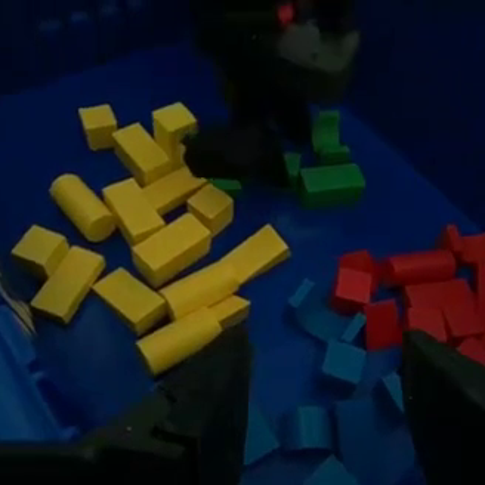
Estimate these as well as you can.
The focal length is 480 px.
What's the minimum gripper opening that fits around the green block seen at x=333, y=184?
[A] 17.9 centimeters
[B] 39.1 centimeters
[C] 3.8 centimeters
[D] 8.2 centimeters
C
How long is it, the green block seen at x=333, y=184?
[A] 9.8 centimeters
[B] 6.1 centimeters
B
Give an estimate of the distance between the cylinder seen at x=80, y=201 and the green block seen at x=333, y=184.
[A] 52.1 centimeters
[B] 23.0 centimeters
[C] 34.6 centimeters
B
